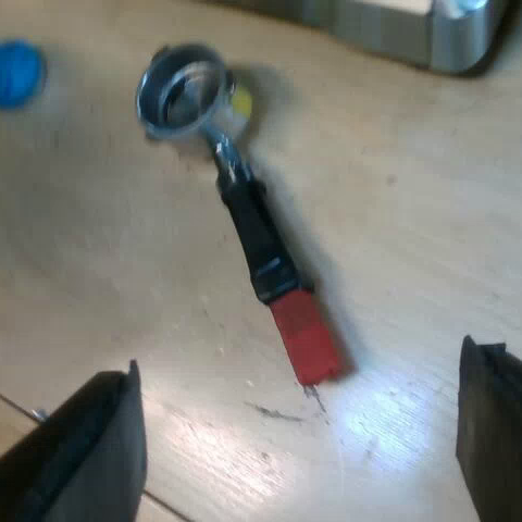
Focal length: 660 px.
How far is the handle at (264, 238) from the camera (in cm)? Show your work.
True size ≈ 2.0 cm
Edge pixels: (243, 247), (277, 233)
Size in pixels = √((277 - 243)² + (247 - 233)²) = 37 px
Distance from the camera = focal length × true size / size in pixels = 660 × 2.0 / 37 = 35.7 cm
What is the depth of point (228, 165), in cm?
37.0
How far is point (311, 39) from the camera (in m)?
0.396
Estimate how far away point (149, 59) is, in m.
0.434
